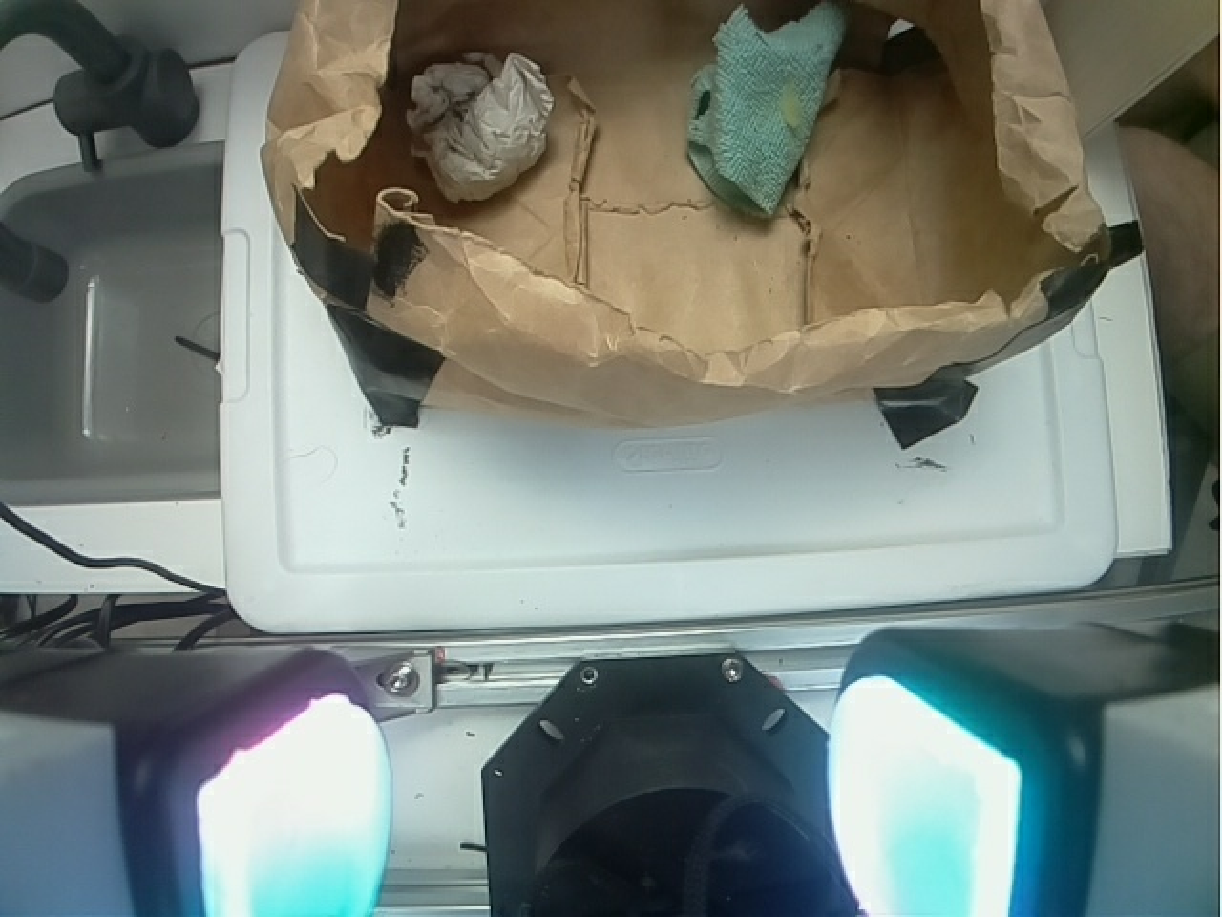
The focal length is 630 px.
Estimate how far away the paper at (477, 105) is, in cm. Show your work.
Physical size ≈ 5.2 cm
Edges: (463, 61), (503, 189)
Size in pixels = √((503 - 463)² + (189 - 61)²) = 134 px
Distance from the camera = focal length × physical size / size in pixels = 630 × 5.2 / 134 = 24.4 cm
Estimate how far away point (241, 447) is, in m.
0.282
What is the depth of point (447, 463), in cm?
27.8
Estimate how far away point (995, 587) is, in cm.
26.9
